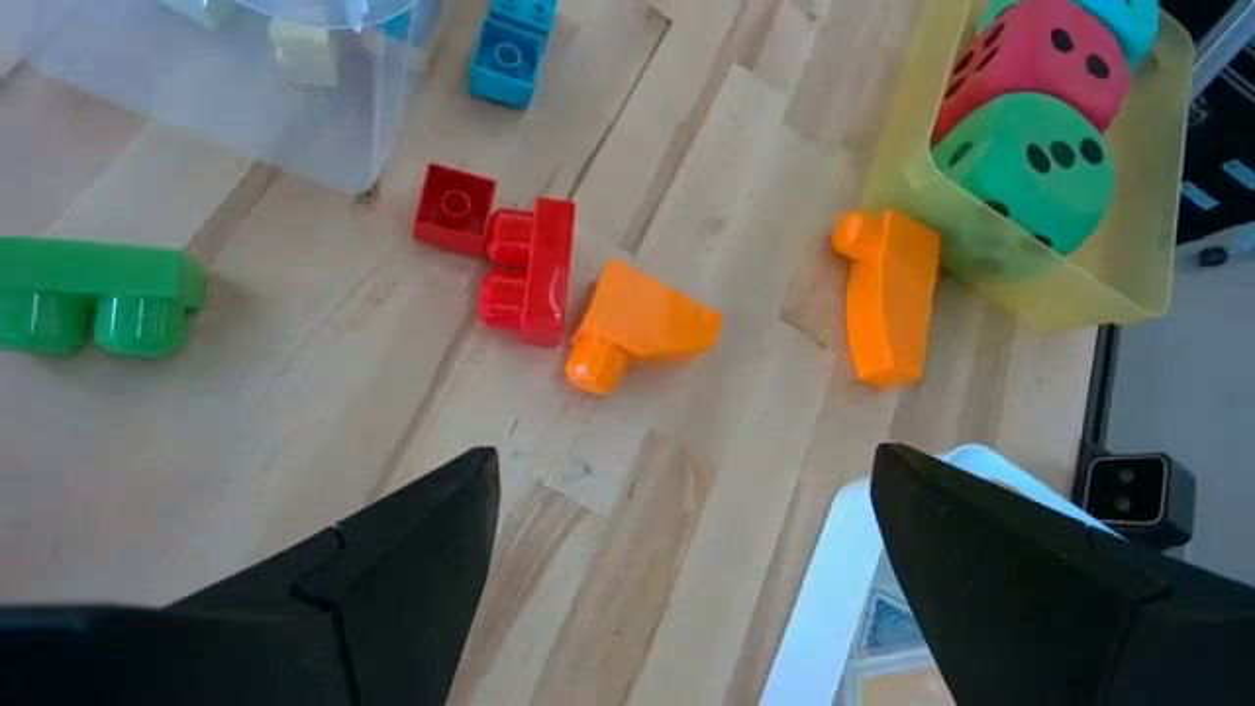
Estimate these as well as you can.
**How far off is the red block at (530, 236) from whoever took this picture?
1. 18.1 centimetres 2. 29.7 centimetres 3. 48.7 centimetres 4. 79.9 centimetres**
2

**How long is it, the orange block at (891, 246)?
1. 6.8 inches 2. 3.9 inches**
2

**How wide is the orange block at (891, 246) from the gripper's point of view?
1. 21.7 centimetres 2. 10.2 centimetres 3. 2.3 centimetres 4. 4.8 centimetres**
4

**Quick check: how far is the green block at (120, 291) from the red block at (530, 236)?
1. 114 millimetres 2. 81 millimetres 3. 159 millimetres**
3

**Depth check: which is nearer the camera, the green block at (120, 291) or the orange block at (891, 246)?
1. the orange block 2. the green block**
2

